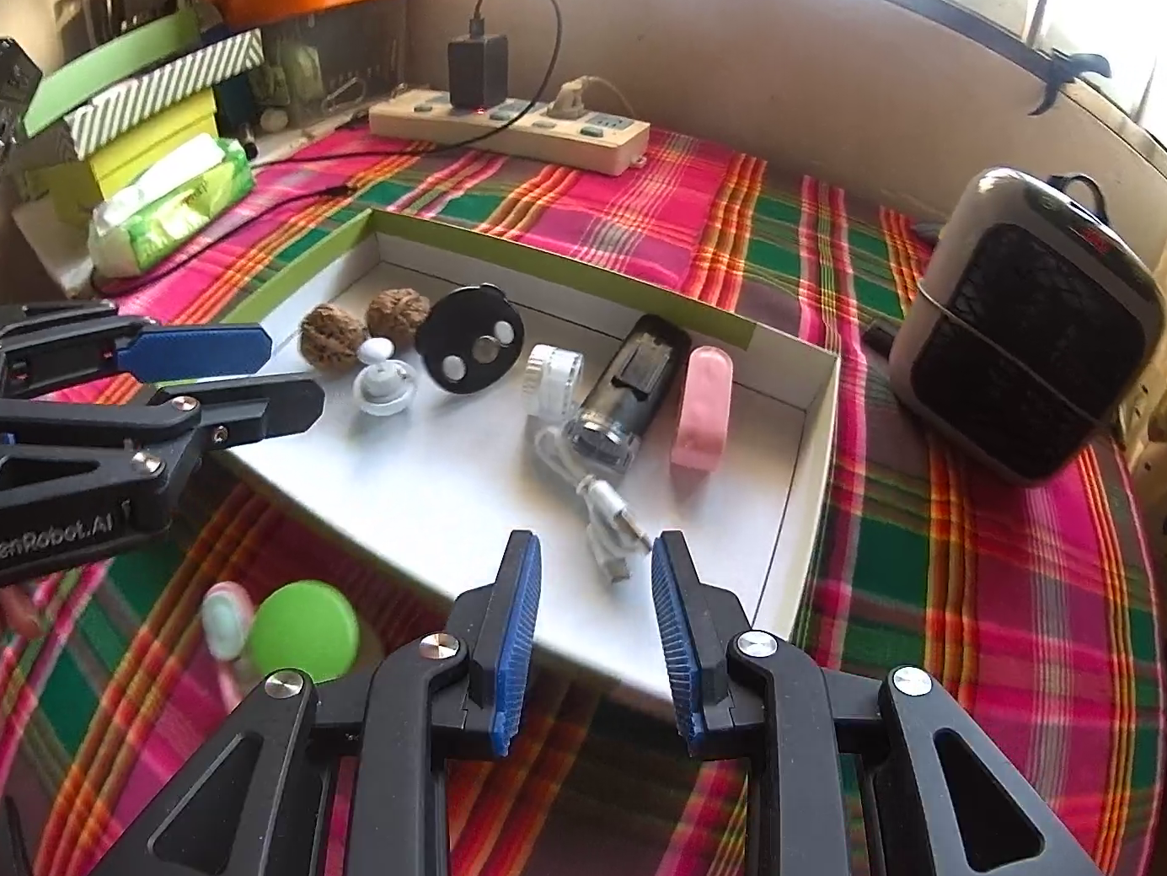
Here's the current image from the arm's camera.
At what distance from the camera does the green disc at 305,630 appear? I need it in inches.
approx. 4.5 inches

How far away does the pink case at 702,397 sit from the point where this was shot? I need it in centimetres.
approx. 18.4 centimetres

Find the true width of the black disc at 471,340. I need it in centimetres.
approx. 4.4 centimetres

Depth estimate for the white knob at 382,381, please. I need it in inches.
approx. 7.3 inches

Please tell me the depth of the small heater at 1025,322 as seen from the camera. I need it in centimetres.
approx. 15.3 centimetres

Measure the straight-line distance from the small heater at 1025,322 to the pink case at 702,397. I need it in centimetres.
approx. 14.4 centimetres

